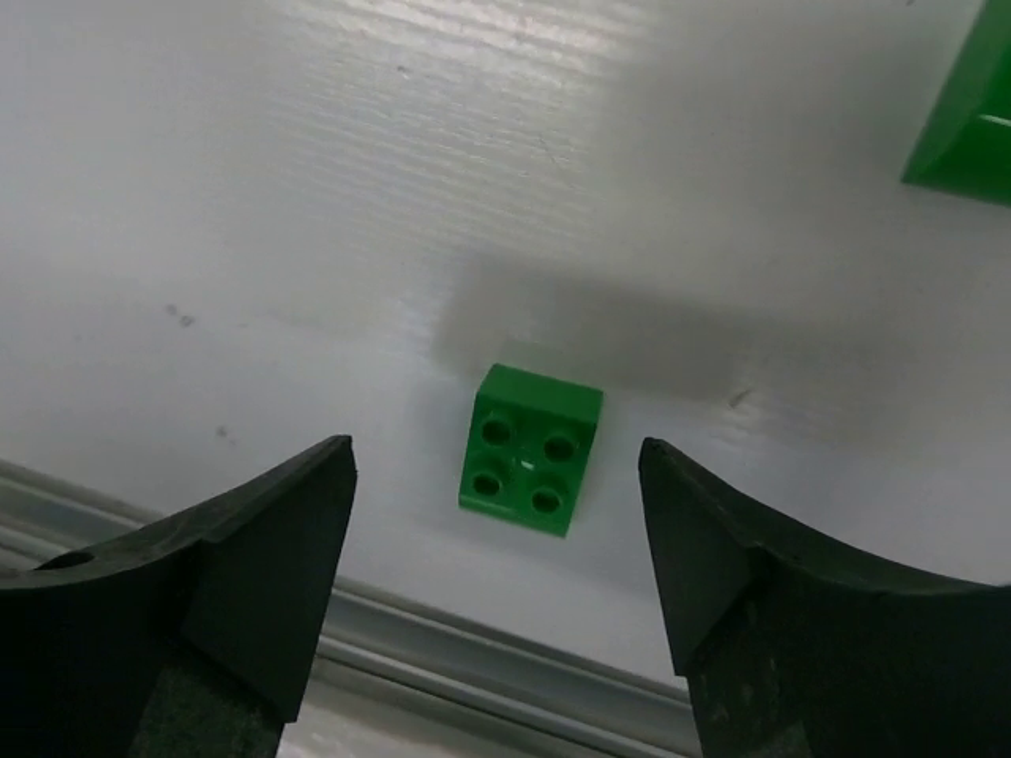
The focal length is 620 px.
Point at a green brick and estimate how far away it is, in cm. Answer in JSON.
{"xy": [531, 422], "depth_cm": 15.8}
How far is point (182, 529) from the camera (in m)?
0.089
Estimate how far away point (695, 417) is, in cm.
16.8
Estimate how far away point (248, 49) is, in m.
0.152
